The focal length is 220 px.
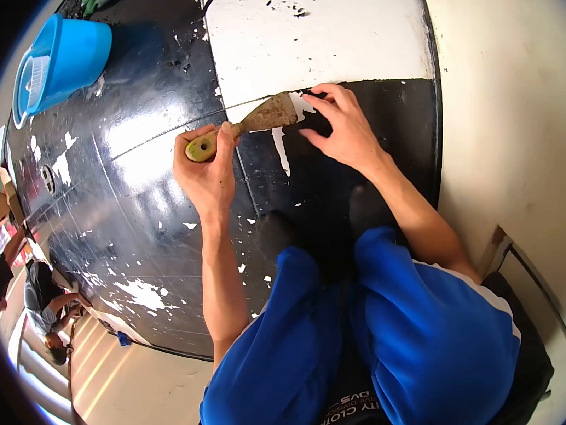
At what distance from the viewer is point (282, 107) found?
1.075 ft

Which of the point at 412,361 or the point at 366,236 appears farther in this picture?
the point at 366,236

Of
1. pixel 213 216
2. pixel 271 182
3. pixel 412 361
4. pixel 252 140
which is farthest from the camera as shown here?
pixel 271 182

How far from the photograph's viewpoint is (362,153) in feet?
0.944

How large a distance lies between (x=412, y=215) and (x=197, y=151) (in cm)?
31.3

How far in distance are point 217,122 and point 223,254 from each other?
0.240 metres

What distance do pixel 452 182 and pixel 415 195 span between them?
12.2cm

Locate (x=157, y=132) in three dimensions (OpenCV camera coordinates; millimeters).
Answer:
(-272, -166, 382)

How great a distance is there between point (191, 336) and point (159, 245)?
65.4cm

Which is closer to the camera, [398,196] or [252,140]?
[398,196]

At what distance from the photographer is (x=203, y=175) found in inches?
9.68

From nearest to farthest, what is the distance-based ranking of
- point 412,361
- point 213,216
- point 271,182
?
point 412,361 < point 213,216 < point 271,182

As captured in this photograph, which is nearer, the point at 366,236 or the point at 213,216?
the point at 213,216

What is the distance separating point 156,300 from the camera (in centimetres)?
75.4

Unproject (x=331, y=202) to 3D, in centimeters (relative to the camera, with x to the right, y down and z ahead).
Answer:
(9.8, -2.0, 43.0)

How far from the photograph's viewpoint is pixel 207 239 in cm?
27.9

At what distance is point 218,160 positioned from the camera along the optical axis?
24.7 centimetres

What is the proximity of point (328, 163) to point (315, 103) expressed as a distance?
123 mm

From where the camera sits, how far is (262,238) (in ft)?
1.542

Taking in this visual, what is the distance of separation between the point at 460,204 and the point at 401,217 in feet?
0.444

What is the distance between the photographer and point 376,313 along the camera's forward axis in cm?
20.6

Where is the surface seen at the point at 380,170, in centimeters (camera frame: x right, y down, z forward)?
(14.0, -6.1, 28.8)

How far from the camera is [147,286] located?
705 mm
